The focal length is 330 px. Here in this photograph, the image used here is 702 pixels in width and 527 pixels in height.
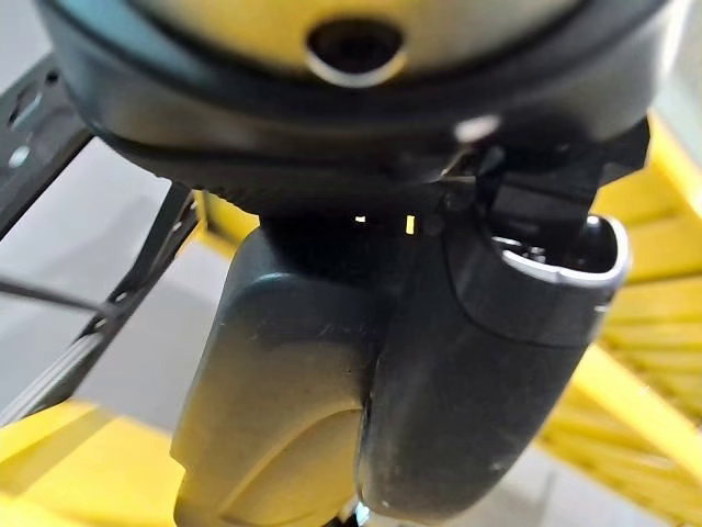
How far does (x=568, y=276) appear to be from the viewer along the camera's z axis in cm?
6.3

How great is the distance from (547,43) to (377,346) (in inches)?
2.75

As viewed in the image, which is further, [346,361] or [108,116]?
[346,361]

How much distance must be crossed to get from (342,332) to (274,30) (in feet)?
0.209

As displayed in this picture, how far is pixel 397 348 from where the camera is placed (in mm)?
82

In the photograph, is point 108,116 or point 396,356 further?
point 396,356

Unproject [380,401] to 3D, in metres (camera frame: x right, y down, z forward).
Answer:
(0.004, 0.033, 0.088)

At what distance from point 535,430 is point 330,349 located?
5.4 cm

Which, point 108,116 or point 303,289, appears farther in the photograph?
point 303,289

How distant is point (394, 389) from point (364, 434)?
23 mm

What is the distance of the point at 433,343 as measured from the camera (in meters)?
0.075

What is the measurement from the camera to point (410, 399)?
0.268 feet

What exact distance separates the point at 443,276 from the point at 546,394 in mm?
36

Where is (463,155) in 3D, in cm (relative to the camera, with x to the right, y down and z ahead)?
(1.7, -2.2, 6.0)

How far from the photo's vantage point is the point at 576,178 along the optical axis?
0.198 ft

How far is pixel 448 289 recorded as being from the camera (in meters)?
0.069

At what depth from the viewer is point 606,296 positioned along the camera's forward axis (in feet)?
0.214

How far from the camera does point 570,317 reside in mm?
66

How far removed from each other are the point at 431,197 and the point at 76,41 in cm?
6.5

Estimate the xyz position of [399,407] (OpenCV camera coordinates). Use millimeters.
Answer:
(8, 33, 84)

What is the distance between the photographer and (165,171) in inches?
2.62
